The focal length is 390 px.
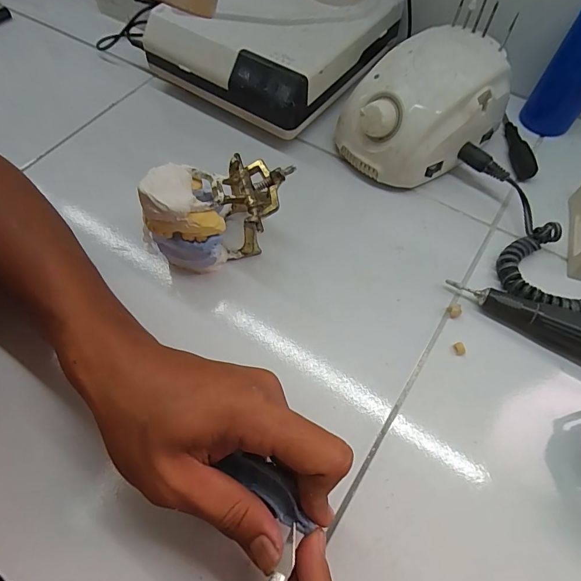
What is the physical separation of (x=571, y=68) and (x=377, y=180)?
0.200 meters

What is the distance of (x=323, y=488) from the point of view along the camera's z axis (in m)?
0.189

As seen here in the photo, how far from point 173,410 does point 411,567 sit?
0.543ft

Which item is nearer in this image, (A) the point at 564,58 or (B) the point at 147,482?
(B) the point at 147,482

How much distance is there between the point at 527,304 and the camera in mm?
290

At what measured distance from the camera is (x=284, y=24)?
372mm

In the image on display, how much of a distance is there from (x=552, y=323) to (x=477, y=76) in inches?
8.03

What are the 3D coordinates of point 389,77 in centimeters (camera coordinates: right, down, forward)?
(8.3, -18.0, 33.2)

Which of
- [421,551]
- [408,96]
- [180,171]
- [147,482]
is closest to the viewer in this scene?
[147,482]

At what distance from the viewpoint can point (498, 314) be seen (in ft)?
0.970

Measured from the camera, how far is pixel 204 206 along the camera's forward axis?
0.270 meters

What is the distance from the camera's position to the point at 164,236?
281 millimetres

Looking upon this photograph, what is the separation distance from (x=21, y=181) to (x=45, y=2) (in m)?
0.375

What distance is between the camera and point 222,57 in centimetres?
34.9

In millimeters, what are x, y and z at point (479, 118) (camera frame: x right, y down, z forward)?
(161, -148, 338)

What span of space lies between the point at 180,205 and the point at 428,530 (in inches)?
10.05

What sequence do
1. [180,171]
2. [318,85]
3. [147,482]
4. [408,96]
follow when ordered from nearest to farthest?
[147,482]
[180,171]
[408,96]
[318,85]

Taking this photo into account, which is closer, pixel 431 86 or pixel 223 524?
pixel 223 524

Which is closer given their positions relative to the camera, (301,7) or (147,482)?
(147,482)

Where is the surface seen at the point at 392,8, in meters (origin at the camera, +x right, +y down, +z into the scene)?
(0.103, -0.287, 0.400)

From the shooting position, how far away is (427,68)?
323 millimetres

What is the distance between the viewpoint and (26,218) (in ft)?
0.839

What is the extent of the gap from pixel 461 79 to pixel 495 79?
1.27 inches
